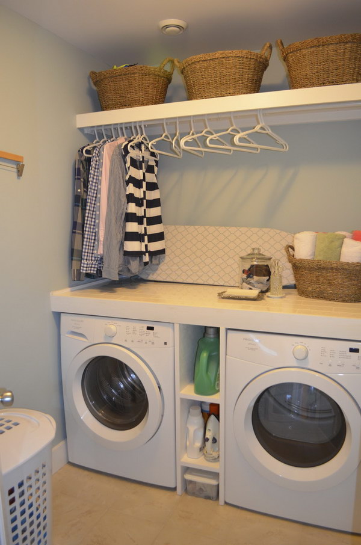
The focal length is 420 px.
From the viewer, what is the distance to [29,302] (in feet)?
6.79

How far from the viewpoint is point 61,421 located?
2326mm

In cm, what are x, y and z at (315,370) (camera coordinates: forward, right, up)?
(172, 55, -40)

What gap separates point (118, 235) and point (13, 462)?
114 cm

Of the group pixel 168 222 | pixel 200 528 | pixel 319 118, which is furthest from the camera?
pixel 168 222

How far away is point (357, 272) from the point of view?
191 cm

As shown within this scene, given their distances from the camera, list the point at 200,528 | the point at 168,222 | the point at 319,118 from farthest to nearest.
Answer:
the point at 168,222 > the point at 319,118 > the point at 200,528

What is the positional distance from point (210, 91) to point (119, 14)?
1.72ft

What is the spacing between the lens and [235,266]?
8.21 feet

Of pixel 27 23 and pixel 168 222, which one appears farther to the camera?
pixel 168 222

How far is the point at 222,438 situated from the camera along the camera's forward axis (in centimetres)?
195

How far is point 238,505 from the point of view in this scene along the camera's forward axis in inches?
77.9

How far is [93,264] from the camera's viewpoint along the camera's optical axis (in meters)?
2.24

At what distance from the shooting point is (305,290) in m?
2.09

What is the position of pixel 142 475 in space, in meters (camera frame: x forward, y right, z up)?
(2.13, -0.19, -1.03)

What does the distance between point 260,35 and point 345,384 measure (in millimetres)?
1733

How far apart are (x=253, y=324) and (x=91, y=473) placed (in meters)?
1.24

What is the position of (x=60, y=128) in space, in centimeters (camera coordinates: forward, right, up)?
(221, -63, 76)

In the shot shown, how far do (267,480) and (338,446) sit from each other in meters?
0.36

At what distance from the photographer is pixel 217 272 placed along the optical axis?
2.54 meters

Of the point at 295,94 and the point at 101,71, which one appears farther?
the point at 101,71

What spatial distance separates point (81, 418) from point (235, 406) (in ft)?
2.70
